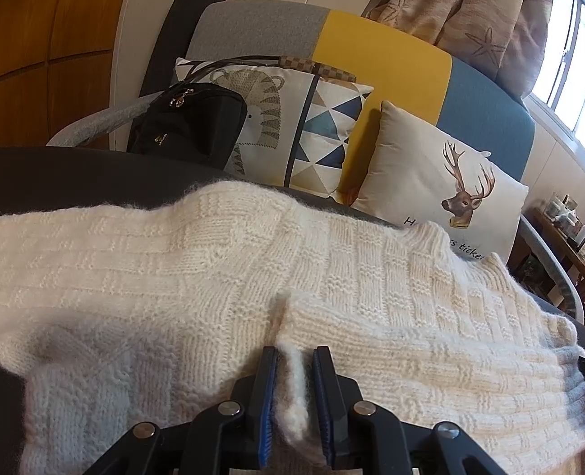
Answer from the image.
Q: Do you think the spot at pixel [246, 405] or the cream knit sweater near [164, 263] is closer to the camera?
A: spot at pixel [246, 405]
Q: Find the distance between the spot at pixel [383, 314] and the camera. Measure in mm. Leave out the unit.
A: 154
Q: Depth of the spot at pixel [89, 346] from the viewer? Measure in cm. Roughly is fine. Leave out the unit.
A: 10
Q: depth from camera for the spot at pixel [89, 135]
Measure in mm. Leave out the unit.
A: 433
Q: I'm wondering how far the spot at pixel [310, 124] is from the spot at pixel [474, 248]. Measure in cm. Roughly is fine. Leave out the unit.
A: 53
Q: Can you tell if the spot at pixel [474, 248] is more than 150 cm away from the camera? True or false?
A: False
